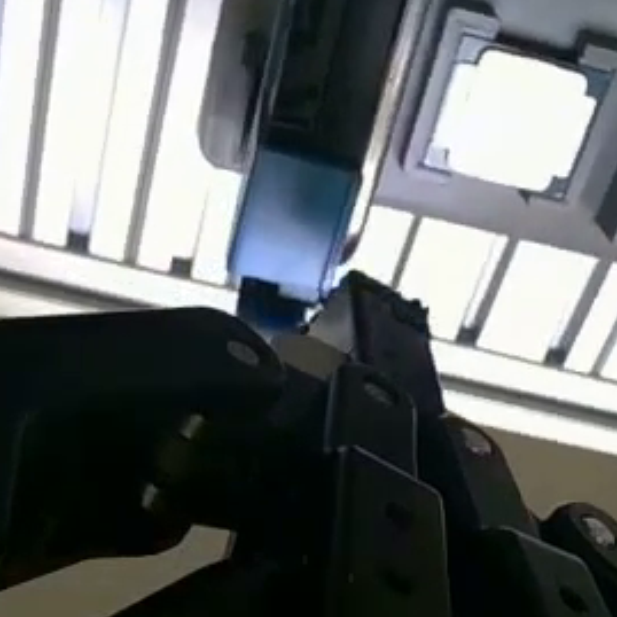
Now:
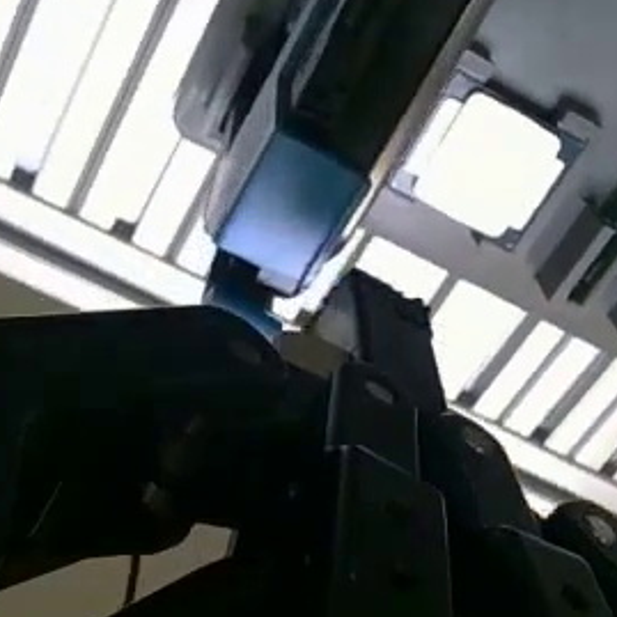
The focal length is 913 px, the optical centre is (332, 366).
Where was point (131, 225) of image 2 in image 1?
[188, 261]
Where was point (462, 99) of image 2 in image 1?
[474, 61]
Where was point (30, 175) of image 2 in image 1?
[84, 236]
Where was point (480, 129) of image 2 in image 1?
[500, 86]
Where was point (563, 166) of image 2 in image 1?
[594, 102]
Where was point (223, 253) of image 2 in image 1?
[242, 274]
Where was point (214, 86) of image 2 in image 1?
[228, 111]
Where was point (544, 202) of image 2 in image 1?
[585, 144]
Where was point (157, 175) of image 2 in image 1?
[200, 207]
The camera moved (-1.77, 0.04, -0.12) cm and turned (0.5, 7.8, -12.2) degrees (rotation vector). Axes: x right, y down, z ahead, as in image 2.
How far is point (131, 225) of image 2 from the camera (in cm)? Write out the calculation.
Match in image 1: (188, 261)
Lens distortion: small
Without the rotation = (188, 261) rotated by (-0.5, -7.8, 12.2) degrees = (84, 224)
Disparity in x = 84 - 131 = -47 px
Pixels from centre = 84 - 332 = -248 px
Depth = (focal length * move right - pixels from centre * move ahead) / disparity = (913 * (-1.77) - (-248) * (-0.12)) / (-47) = (-1616.01 - 29.76) / (-47) = -1645.77 / (-47) = 35.0 cm
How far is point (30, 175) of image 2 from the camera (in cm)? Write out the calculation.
Match in image 1: (84, 236)
Lens distortion: small
Without the rotation = (84, 236) rotated by (-0.5, -7.8, 12.2) degrees = (-19, 173)
Disparity in x = -19 - 30 = -49 px
Pixels from centre = -19 - 332 = -351 px
Depth = (focal length * move right - pixels from centre * move ahead) / disparity = (913 * (-1.77) - (-351) * (-0.12)) / (-49) = (-1616.01 - 42.12) / (-49) = -1658.13 / (-49) = 33.8 cm
